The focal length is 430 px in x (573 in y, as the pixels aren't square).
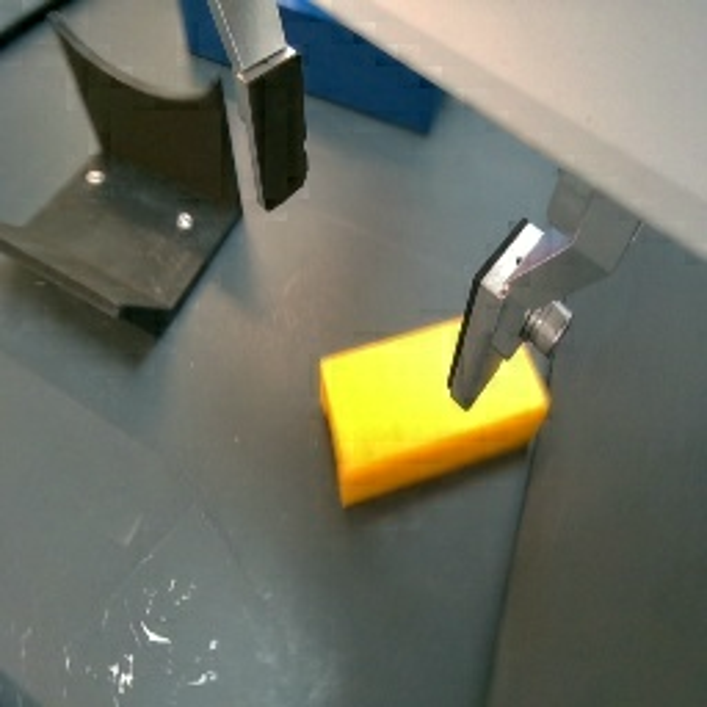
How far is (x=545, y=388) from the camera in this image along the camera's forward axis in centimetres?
23.5

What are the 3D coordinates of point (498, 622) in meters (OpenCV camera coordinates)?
(0.065, 0.086, 0.183)

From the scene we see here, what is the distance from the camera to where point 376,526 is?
0.202 metres

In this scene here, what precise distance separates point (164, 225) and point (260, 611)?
19.2 centimetres

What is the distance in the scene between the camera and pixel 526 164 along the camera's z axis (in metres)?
0.324

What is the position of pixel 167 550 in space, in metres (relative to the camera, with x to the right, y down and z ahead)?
(-0.081, 0.068, 0.195)

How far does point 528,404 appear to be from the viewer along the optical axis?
0.653ft

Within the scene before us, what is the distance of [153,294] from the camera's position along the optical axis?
0.253 metres

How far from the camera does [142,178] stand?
29.9 centimetres

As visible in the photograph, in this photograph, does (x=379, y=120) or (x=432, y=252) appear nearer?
(x=432, y=252)

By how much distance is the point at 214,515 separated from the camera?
203 mm

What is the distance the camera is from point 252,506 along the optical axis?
0.205 m

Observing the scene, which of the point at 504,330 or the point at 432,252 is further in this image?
the point at 432,252

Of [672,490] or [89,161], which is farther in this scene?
[89,161]

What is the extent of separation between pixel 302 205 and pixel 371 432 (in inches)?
6.11

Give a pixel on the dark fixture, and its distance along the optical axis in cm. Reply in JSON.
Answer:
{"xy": [125, 208], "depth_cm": 28.5}

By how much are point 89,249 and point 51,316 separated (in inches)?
1.51

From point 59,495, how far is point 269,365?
0.366 ft
